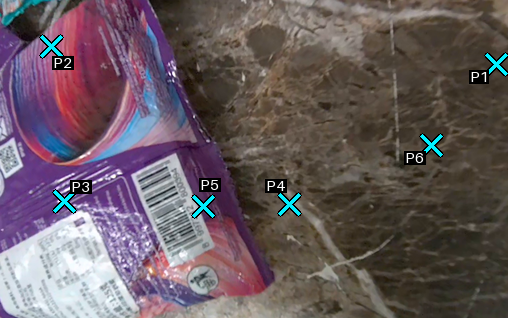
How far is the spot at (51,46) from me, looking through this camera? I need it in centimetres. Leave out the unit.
12.7
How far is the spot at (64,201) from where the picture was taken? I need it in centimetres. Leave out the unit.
12.4
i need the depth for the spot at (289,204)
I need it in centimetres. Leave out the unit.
13.9
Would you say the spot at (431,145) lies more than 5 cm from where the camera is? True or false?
true
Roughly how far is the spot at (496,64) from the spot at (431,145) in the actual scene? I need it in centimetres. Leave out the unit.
3.2
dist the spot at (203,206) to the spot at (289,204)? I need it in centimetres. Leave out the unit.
3.6
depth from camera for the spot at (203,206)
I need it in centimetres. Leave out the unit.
12.5
